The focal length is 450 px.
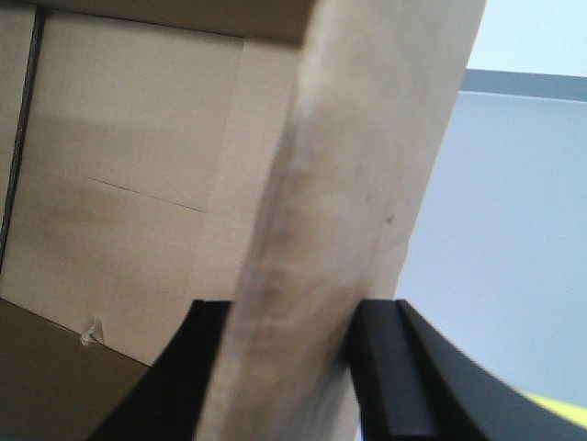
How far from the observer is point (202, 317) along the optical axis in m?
0.10

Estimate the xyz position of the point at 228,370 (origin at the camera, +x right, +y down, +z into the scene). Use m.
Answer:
(-0.009, 0.021, 0.065)

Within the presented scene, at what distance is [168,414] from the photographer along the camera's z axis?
0.235 ft

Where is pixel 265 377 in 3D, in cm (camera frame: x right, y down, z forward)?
(-0.4, 2.3, 6.9)

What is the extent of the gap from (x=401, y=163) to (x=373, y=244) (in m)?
0.03

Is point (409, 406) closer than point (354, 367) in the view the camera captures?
Yes

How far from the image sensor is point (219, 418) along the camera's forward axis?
2.56 inches

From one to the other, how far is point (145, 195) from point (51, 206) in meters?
0.10

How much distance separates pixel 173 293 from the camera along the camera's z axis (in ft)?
1.18

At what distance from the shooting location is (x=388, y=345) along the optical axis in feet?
0.29

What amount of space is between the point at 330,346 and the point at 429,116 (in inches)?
3.36

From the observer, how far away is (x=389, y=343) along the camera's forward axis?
0.295 feet

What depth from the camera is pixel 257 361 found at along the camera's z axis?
66 mm

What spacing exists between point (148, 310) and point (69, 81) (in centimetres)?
20.6

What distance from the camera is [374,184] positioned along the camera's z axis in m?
0.10

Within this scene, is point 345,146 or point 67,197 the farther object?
point 67,197

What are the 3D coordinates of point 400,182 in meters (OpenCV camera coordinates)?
(0.030, -0.011, 0.129)

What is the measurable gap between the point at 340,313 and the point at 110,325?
340mm

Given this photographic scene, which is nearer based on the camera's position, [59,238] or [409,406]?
[409,406]

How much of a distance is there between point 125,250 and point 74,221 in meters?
0.07

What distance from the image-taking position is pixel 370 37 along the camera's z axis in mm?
79

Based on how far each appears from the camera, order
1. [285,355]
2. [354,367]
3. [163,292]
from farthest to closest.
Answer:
[163,292] → [354,367] → [285,355]

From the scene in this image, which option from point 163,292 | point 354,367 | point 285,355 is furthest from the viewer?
point 163,292
